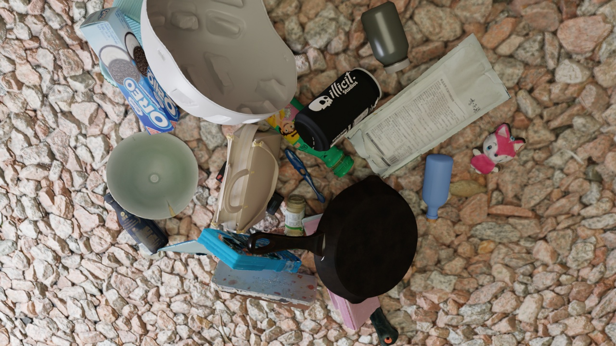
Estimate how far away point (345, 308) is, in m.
0.833
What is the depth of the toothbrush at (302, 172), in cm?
87.1
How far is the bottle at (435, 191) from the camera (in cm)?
83.0
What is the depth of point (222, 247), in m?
0.799
